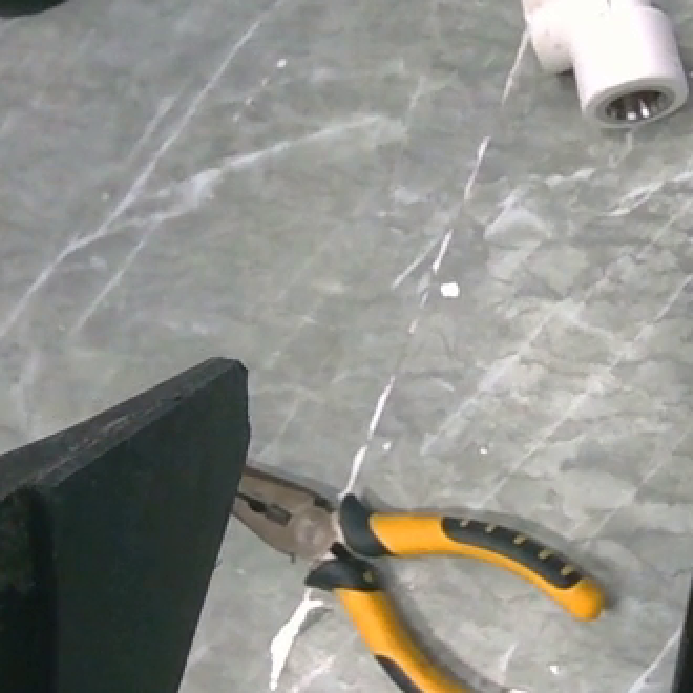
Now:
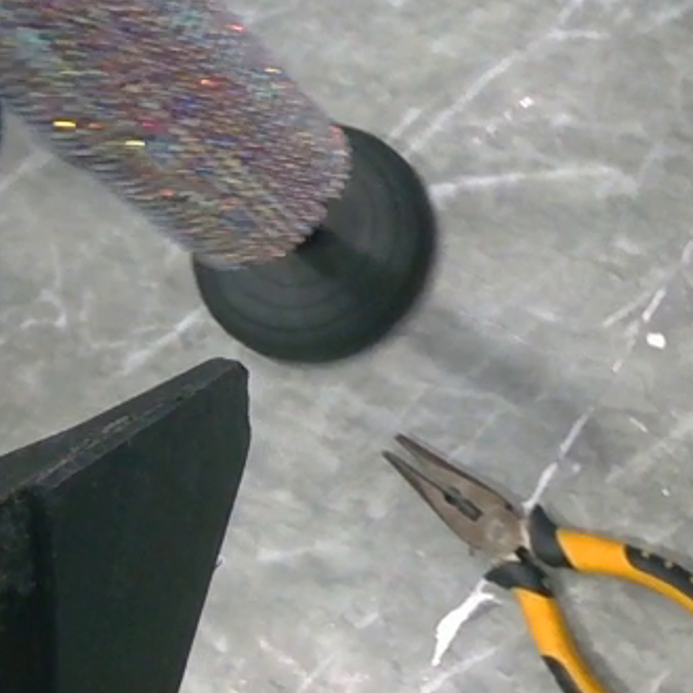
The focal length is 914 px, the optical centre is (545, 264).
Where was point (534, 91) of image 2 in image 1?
[287, 51]
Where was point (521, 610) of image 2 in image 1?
[347, 611]
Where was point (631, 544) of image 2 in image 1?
[451, 516]
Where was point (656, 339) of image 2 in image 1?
[449, 288]
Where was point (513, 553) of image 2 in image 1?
[328, 551]
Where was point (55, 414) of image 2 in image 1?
out of view
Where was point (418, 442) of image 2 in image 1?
hidden
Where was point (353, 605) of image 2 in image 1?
hidden
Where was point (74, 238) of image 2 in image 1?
out of view
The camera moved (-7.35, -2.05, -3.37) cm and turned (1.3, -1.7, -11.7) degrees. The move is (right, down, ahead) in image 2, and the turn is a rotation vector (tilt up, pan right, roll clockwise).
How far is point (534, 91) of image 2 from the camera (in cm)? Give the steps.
Same point in image 1: (287, 51)
Lens distortion: small
Corrected for the turn = (287, 51) rotated by (-1.3, 1.7, 11.7) degrees = (363, 30)
Parallax in x = 363 - 534 = -171 px
Pixels from centre = 363 - 545 = -182 px
Depth = (focal length · move right - pixels from centre · move ahead) / parallax = (914 · (-7.35) - (-182) · (-3.37)) / (-171) = (-6717.9 - 613.34) / (-171) = -7331.24 / (-171) = 42.9 cm
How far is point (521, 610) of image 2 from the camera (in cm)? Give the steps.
Same point in image 1: (347, 611)
Lens distortion: small
Corrected for the turn = (347, 611) rotated by (-1.3, 1.7, 11.7) degrees = (305, 587)
Parallax in x = 305 - 521 = -216 px
Pixels from centre = 305 - 545 = -240 px
Depth = (focal length · move right - pixels from centre · move ahead) / parallax = (914 · (-7.35) - (-240) · (-3.37)) / (-216) = (-6717.9 - 808.8) / (-216) = -7526.7 / (-216) = 34.8 cm
